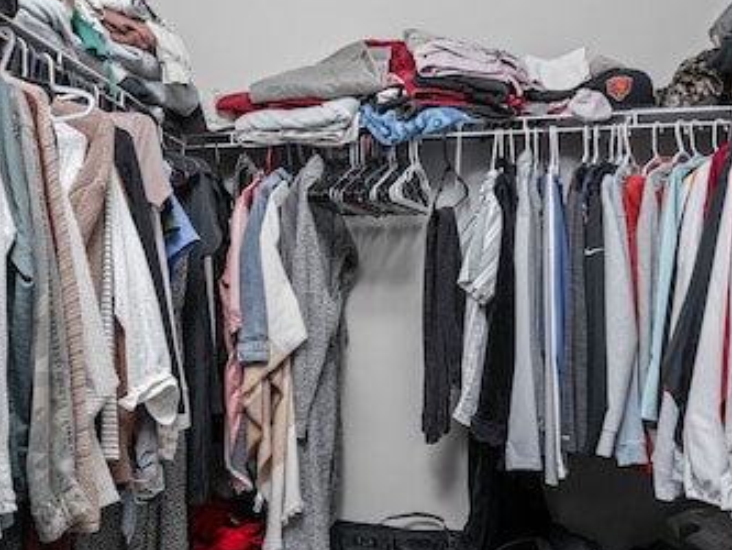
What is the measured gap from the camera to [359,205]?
2217 millimetres

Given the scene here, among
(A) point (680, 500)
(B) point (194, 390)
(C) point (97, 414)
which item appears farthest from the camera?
(A) point (680, 500)

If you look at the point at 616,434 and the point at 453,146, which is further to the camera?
the point at 453,146

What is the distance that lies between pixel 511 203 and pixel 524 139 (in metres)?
0.39

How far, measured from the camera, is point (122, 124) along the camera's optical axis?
1.42 meters

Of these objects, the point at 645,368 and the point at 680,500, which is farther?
the point at 680,500

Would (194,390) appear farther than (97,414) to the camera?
Yes

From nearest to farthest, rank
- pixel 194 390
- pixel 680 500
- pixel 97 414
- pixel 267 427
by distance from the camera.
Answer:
1. pixel 97 414
2. pixel 194 390
3. pixel 267 427
4. pixel 680 500

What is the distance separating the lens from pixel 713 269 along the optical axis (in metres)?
1.57

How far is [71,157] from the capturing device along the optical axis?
1162mm

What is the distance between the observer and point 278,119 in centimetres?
223

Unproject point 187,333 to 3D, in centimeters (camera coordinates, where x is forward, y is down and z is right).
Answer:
(171, 15, -45)

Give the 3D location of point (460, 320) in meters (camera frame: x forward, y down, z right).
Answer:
(2.08, 0.13, 0.26)

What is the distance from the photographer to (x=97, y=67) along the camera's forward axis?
1.64 meters

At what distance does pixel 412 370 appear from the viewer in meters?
2.51

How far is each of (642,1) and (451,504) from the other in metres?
1.81

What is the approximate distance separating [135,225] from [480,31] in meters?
1.72

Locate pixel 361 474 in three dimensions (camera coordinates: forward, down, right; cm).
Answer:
(252, 71, -3)

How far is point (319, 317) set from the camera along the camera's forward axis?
2106 millimetres

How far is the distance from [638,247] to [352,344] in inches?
40.1

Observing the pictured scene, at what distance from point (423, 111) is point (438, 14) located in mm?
618

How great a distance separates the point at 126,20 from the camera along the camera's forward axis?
1.85 meters

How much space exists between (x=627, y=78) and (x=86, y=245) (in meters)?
1.74
